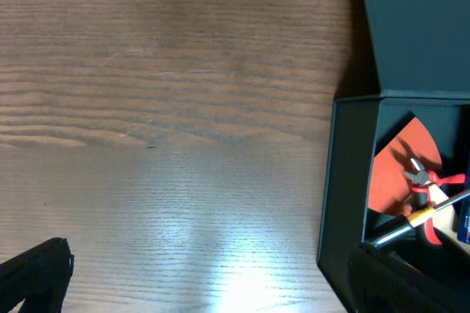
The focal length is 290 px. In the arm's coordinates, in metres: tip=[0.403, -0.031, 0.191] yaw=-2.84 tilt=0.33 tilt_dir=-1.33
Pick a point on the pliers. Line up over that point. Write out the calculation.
Pliers: at (423, 178)
Going straight down, the gripper lands at: (206, 164)
Error right in the picture ≈ 0.198 m
Error up in the picture ≈ -0.005 m
Picture right, in the arm's axes = (cos(yaw), sin(yaw)) = (cos(-2.84), sin(-2.84)) = (-0.955, -0.297)
Picture up, in the arm's axes = (-sin(yaw), cos(yaw)) = (0.297, -0.955)
Move = error right * picture right + error up * picture up = 0.198 * (-0.955, -0.297) + (-0.005) * (0.297, -0.955) = (-0.191, -0.054) m
Goal = tip + move = (0.403, -0.031) + (-0.191, -0.054) = (0.212, -0.085) m
Distance to move = sqrt((-0.191)^2 + (-0.054)^2) = 0.198 m
Lined up to begin with (within 0.02 m)? 0.198 >= 0.02, so no
